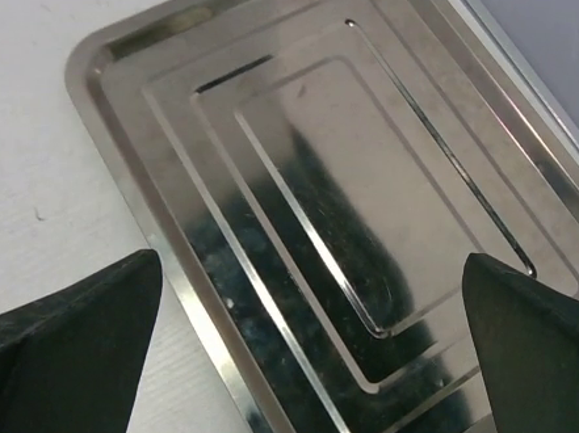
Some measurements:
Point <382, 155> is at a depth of 336 mm.
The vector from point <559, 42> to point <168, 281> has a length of 330 mm.
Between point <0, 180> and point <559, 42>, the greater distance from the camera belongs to point <559, 42>.
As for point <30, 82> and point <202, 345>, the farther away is point <30, 82>.
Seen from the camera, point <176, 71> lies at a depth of 346 mm.
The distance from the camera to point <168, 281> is 308 mm.
